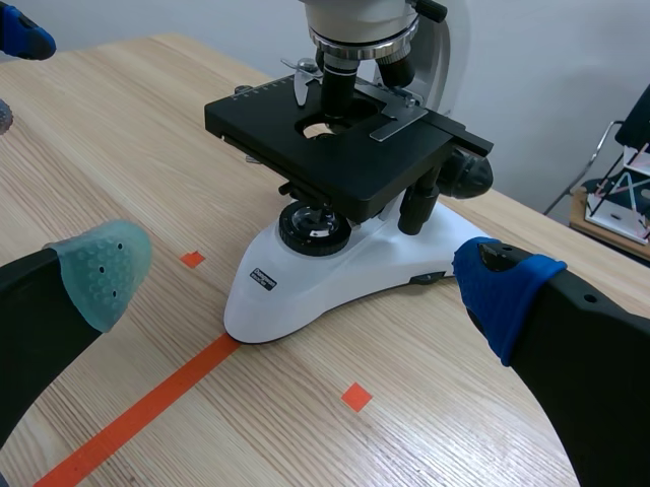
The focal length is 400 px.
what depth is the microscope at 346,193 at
Approximately 0.226 meters.
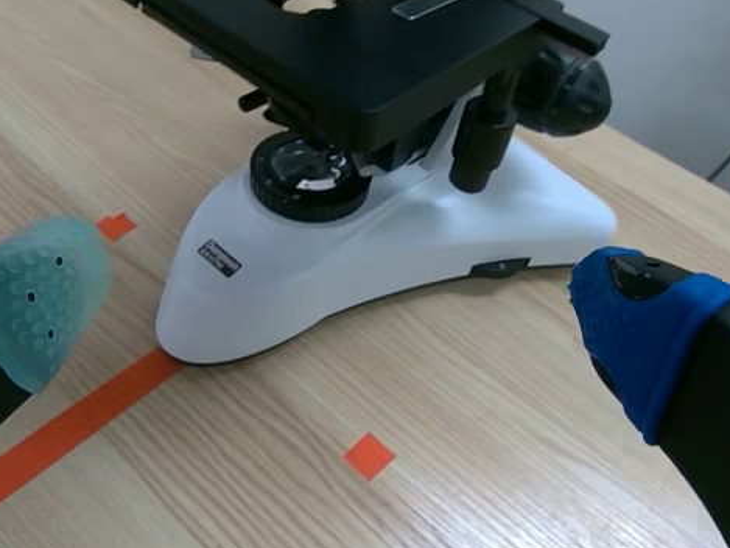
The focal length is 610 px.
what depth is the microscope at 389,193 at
Approximately 0.339 meters.
